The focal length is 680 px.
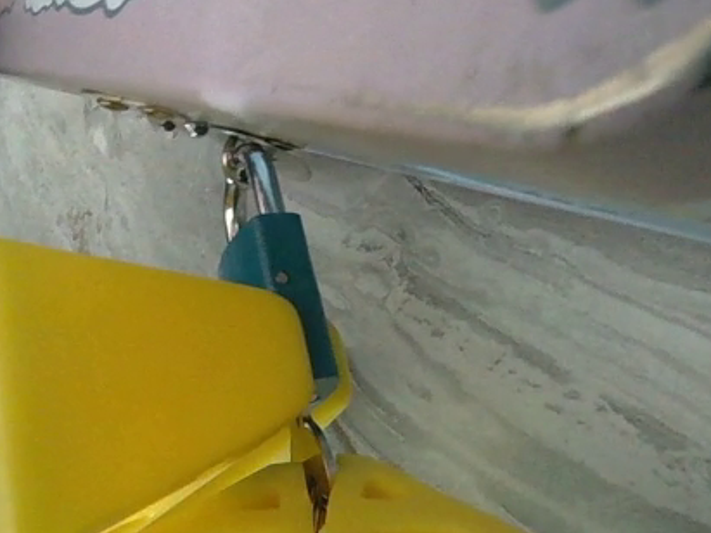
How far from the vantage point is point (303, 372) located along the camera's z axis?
0.272 ft

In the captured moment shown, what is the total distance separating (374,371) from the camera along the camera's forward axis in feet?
0.48

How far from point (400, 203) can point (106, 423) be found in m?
0.09

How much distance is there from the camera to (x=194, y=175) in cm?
21.4

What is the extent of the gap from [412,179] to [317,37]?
89mm

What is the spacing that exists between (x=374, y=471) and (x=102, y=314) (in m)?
0.04

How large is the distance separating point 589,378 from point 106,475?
7.8 cm

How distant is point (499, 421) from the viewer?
0.403 feet

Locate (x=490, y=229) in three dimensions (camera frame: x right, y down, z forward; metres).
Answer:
(0.025, -0.007, 0.129)

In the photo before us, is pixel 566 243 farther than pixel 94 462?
Yes

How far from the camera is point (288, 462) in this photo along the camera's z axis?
0.288ft

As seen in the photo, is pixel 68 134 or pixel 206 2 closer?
pixel 206 2

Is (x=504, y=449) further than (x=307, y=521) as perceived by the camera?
Yes

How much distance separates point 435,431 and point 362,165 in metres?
0.06

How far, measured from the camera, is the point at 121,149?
0.851ft

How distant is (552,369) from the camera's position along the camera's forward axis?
0.382 ft

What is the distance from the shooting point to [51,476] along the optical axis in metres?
0.06

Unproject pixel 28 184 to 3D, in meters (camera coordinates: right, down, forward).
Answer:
(-0.172, -0.043, 0.343)

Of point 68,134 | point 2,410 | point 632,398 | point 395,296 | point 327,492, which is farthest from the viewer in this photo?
point 68,134

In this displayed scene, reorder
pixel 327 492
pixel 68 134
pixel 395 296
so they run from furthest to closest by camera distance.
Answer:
pixel 68 134 > pixel 395 296 > pixel 327 492

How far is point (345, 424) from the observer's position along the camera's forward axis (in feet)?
0.49

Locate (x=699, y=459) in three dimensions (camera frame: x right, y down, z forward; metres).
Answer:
(0.048, 0.027, 0.099)
